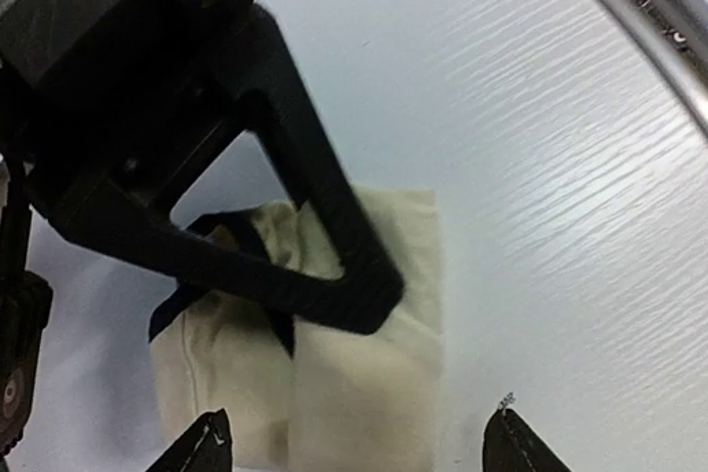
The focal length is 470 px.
[request] How much lateral travel brings the tool tip in line with the cream cloth at [339, 415] in mm?
[reply] left by 5 mm
[request] Tell me the along-axis distance from the gripper's tips to the cream cloth at [339, 415]. [mm]
[reply] 19 mm
